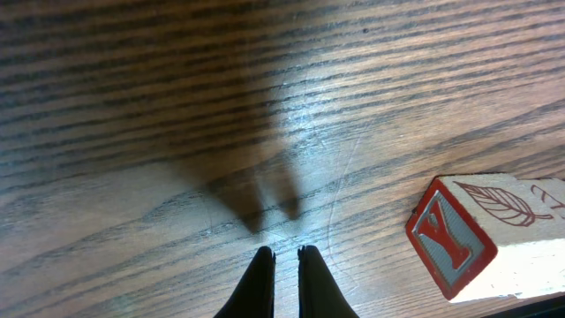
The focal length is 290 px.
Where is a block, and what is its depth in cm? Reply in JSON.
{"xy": [485, 232], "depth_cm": 7.9}
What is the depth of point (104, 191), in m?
0.07
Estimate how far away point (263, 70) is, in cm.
6.2
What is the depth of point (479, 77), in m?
0.07
